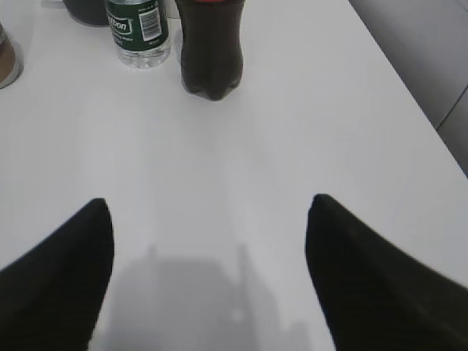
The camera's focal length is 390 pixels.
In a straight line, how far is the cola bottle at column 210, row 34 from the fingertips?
About 218 millimeters.
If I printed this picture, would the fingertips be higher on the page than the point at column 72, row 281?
Yes.
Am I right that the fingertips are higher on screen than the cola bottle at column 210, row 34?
No.
